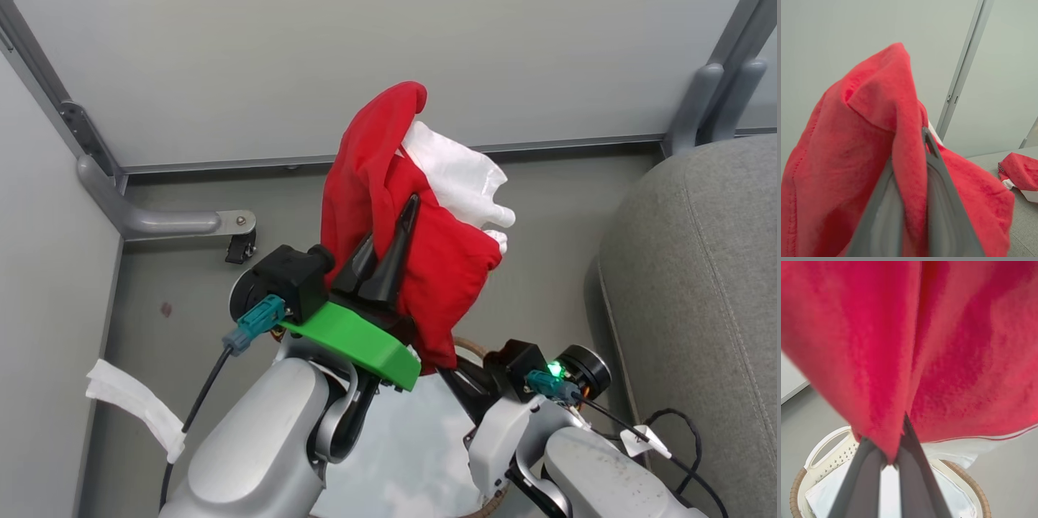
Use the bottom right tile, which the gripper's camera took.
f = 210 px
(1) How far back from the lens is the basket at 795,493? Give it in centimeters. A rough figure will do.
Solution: 33 cm
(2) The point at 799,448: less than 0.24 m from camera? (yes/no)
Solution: no
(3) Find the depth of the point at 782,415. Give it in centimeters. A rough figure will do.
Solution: 61 cm
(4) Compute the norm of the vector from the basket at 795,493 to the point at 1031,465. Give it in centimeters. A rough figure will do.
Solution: 53 cm
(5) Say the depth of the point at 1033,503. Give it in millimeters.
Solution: 474 mm
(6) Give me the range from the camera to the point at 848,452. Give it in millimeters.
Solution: 436 mm
